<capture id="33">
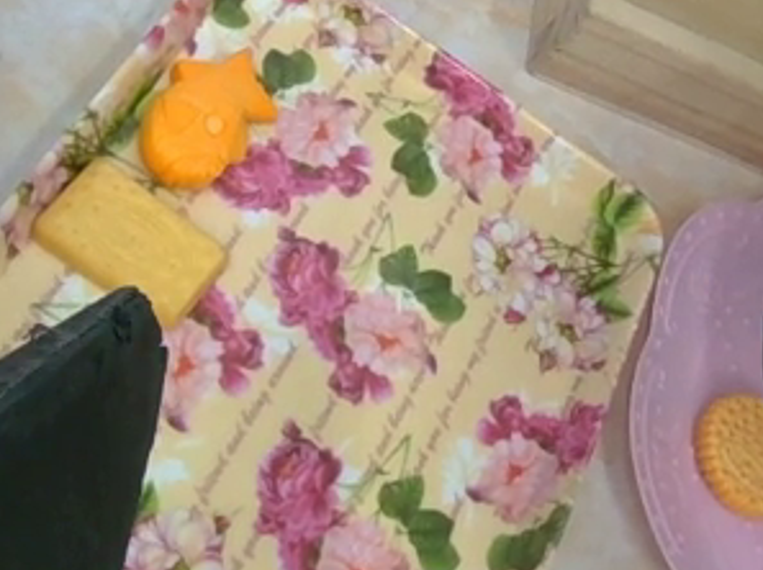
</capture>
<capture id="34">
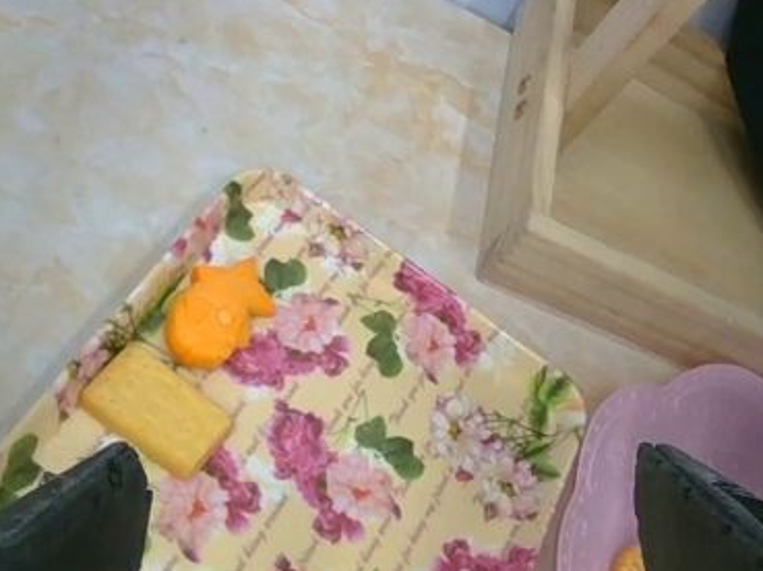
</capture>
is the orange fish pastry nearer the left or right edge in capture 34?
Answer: Left
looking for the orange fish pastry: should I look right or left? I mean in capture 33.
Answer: Left
